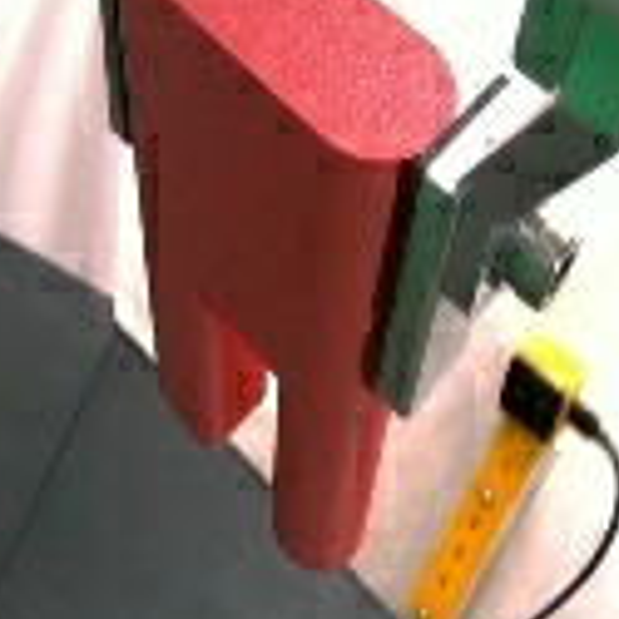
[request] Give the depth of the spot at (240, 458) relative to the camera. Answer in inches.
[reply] 23.2
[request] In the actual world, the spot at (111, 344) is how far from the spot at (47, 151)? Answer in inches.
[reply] 12.0
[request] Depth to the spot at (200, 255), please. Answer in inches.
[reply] 5.6
